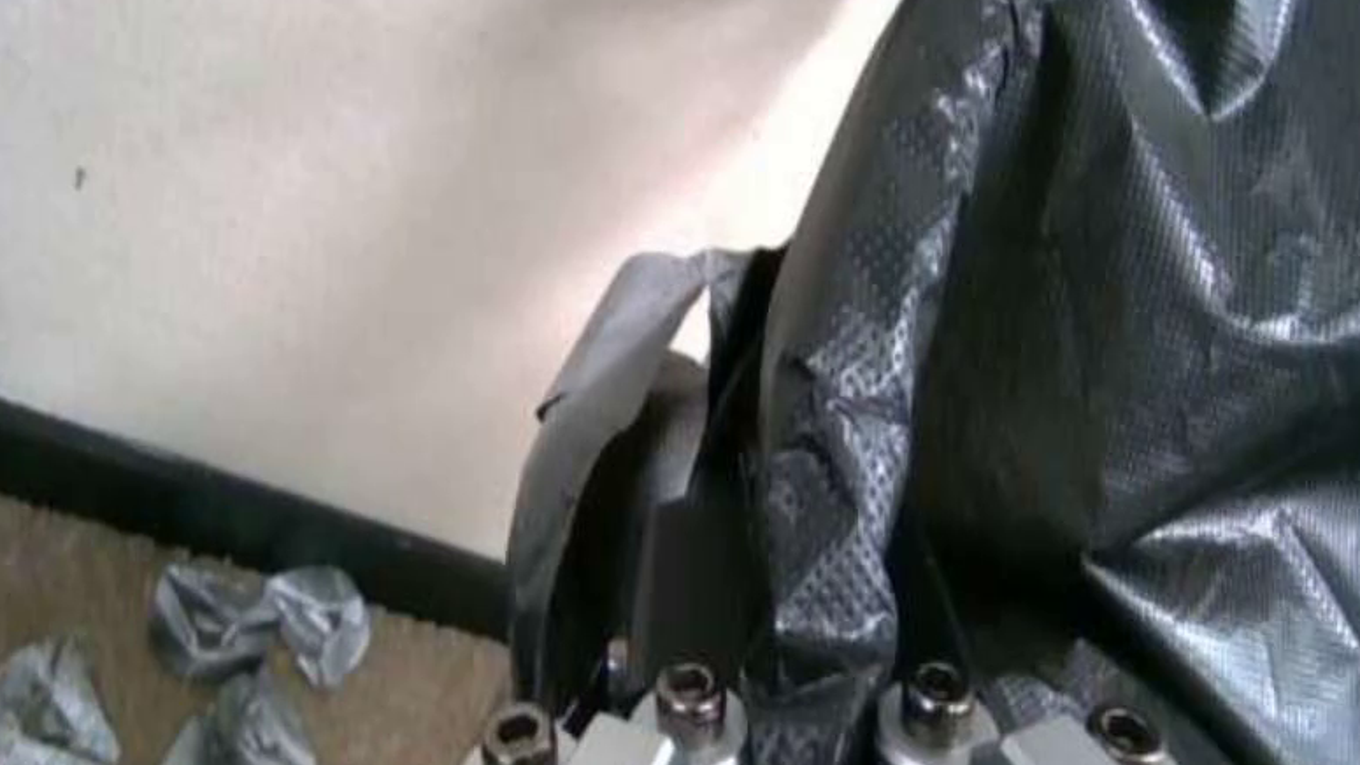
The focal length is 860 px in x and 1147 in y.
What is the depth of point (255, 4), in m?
0.31
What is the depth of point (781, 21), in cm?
34.1
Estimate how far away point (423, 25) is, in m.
0.32
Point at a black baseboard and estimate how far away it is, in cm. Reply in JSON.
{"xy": [2, 446], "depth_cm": 40.8}
